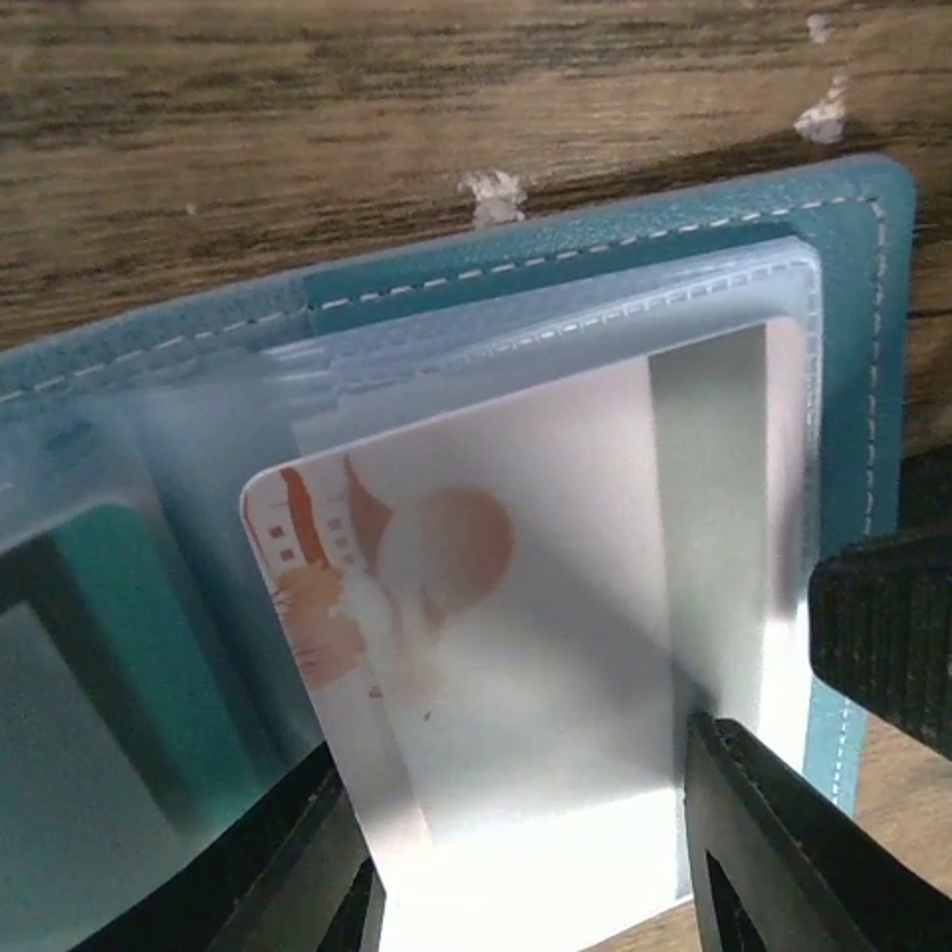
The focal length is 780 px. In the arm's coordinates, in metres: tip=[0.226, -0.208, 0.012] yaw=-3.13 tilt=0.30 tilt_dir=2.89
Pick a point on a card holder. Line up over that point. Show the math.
Card holder: at (195, 387)
Going straight down, the gripper lands at: (540, 766)
Gap right in the picture ≈ -0.028 m
Gap up in the picture ≈ 0.052 m
Picture right, in the arm's axes = (cos(yaw), sin(yaw)) = (cos(-3.13), sin(-3.13)) = (-1.000, -0.012)
Picture up, in the arm's axes = (-sin(yaw), cos(yaw)) = (0.012, -1.000)
Move = gap right × picture right + gap up × picture up = -0.028 × (-1.000, -0.012) + 0.052 × (0.012, -1.000) = (0.029, -0.052) m
New position = tip + move = (0.226, -0.208) + (0.029, -0.052) = (0.255, -0.260) m
Distance to move = √(0.029² + (-0.052)²) = 0.060 m
Lined up to begin with (within 0.02 m)? 0.060 ≥ 0.02, so no
